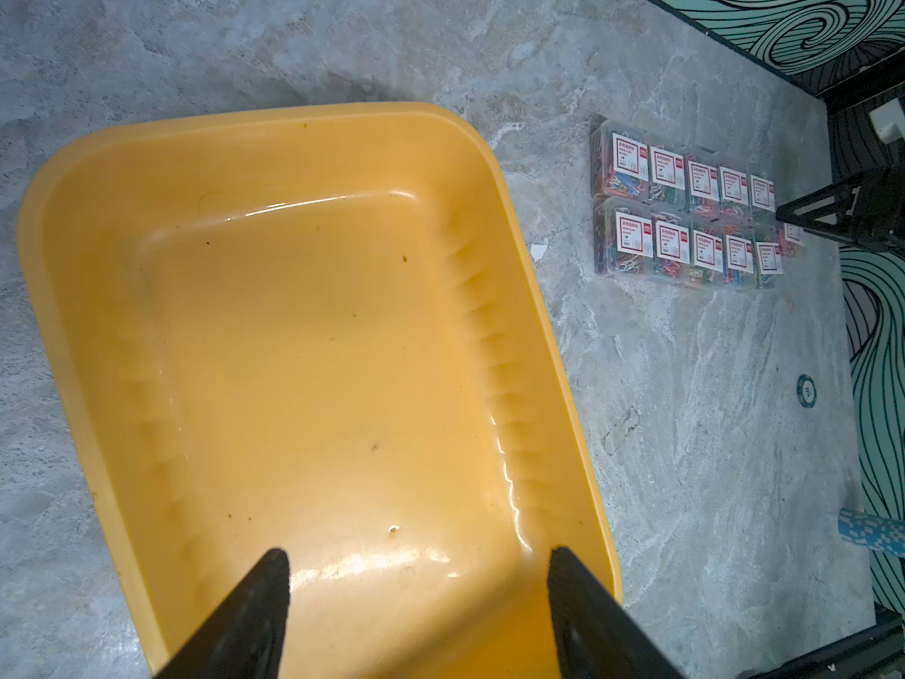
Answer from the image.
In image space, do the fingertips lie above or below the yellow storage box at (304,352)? below
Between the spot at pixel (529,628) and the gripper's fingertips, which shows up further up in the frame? the gripper's fingertips
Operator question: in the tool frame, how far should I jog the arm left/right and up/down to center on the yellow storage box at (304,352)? 77 millimeters left, then 33 millimeters down
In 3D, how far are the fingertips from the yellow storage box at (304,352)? 189 millimeters
